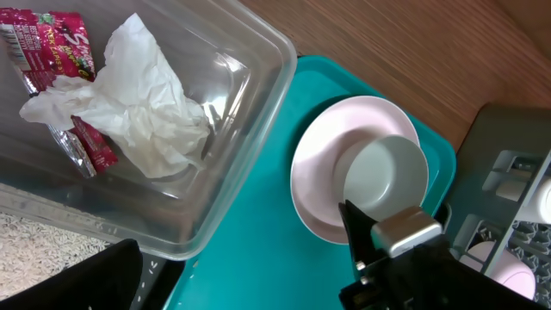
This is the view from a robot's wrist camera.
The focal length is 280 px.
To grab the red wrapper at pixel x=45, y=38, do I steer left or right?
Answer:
Left
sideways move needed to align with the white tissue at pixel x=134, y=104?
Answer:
Left: 12.2 centimeters
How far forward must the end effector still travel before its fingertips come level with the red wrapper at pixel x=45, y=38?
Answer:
16.7 centimeters
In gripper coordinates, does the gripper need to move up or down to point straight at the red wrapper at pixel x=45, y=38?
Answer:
Up
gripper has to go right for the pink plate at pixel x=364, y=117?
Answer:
Yes
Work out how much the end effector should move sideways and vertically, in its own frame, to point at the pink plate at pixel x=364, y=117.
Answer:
Right: 10.8 centimeters, down: 3.6 centimeters
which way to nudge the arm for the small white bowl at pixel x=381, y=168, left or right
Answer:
Right
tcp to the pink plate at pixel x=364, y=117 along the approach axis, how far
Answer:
25.7 centimeters
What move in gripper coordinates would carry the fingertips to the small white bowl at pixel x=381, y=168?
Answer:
Right: 14.0 centimeters, down: 10.5 centimeters, forward: 25.5 centimeters
